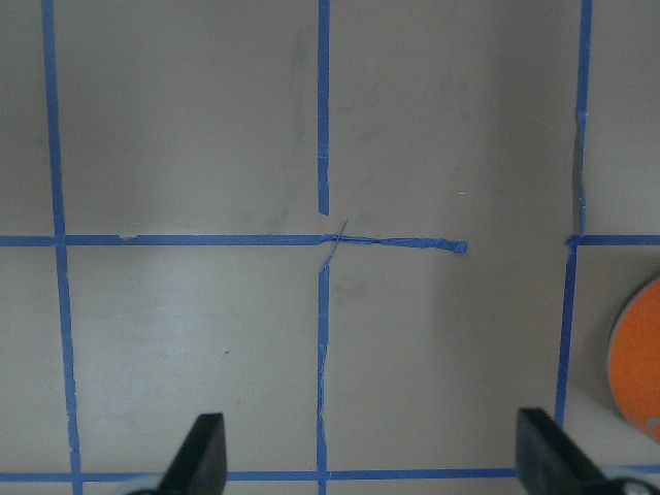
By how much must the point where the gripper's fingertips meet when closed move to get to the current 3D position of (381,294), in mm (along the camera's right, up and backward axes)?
(35, 15, -292)

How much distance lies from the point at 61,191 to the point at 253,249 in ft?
0.60

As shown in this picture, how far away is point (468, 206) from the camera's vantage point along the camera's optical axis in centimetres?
44.6

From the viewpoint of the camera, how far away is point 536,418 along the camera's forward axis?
0.445 feet

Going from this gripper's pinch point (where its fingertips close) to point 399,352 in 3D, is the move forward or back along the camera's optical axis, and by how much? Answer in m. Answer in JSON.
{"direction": "forward", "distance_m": 0.299}

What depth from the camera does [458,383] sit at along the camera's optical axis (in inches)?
18.26

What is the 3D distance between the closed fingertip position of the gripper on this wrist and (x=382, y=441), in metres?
0.34

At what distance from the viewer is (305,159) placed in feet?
1.44

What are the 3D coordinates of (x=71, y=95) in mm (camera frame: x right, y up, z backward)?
(-232, 138, -427)

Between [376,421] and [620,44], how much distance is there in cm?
41.8

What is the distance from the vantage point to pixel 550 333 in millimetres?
461

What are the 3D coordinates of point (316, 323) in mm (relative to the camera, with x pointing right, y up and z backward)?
(-15, -70, -454)

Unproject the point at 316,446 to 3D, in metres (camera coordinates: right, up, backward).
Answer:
(-0.015, -0.192, -0.468)

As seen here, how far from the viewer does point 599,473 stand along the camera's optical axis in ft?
0.37

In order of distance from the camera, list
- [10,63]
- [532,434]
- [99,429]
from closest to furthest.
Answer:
[532,434]
[10,63]
[99,429]

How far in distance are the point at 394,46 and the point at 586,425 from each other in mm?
408

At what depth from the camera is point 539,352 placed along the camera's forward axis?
462 millimetres

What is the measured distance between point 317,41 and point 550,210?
26.5cm

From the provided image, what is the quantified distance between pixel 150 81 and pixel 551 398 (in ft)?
1.58

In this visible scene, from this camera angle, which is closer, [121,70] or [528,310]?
[121,70]

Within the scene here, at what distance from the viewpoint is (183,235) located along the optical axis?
17.42 inches

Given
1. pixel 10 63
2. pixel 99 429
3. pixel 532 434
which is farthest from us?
pixel 99 429

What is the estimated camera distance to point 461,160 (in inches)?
17.38

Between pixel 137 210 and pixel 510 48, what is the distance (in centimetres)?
37.0

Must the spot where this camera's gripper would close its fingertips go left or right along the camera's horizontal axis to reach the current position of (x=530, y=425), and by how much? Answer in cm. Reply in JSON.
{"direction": "right", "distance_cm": 4.4}

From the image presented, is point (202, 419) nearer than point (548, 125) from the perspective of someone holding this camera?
Yes

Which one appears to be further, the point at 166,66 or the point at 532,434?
the point at 166,66
